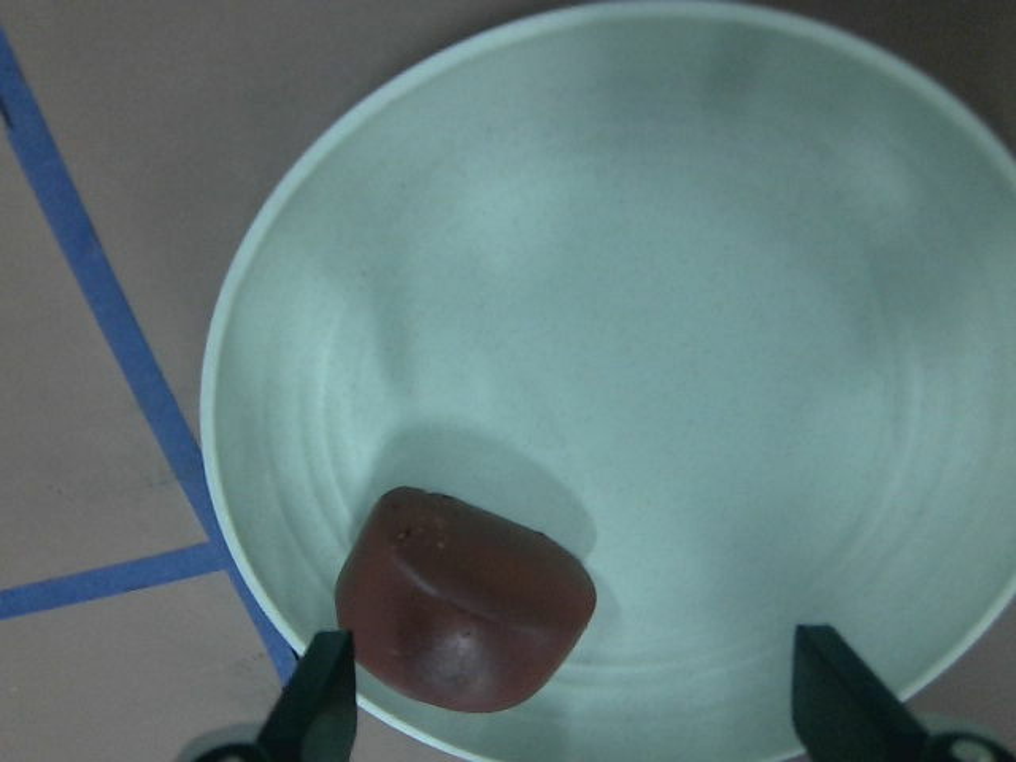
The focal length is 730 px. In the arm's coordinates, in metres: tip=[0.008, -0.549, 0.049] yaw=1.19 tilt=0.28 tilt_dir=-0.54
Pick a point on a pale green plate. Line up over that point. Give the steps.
Pale green plate: at (646, 281)
Spot straight below the gripper: (566, 569)
Error right in the picture ≈ 0.019 m
Error up in the picture ≈ 0.071 m
Picture right, in the arm's axes = (cos(yaw), sin(yaw)) = (cos(1.19), sin(1.19)) = (0.372, 0.928)
Picture up, in the arm's axes = (-sin(yaw), cos(yaw)) = (-0.928, 0.372)
Move = error right · picture right + error up · picture up = 0.019 · (0.372, 0.928) + 0.071 · (-0.928, 0.372) = (-0.059, 0.044) m
Goal = tip + move = (0.008, -0.549) + (-0.059, 0.044) = (-0.051, -0.505) m
Distance to move = √((-0.059)² + 0.044²) = 0.074 m
Lined up to begin with (within 0.02 m)? 0.074 ≥ 0.02, so no
